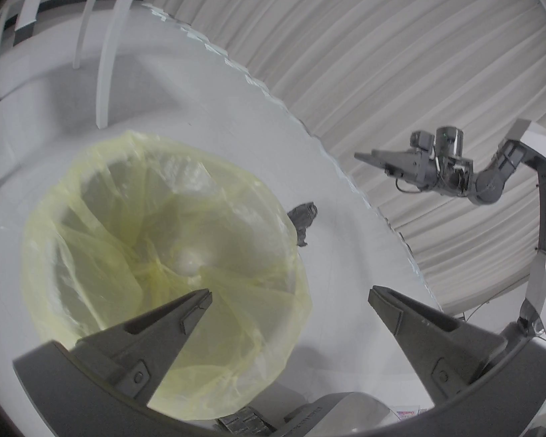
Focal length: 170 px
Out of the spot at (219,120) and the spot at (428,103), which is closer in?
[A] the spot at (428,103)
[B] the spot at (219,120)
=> B
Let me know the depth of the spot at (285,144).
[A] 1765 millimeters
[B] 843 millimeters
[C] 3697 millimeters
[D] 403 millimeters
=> B
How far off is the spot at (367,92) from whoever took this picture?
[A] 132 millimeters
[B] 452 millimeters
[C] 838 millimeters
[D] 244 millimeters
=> C
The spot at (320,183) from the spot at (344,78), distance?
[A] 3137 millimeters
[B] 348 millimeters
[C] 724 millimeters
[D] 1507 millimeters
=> C
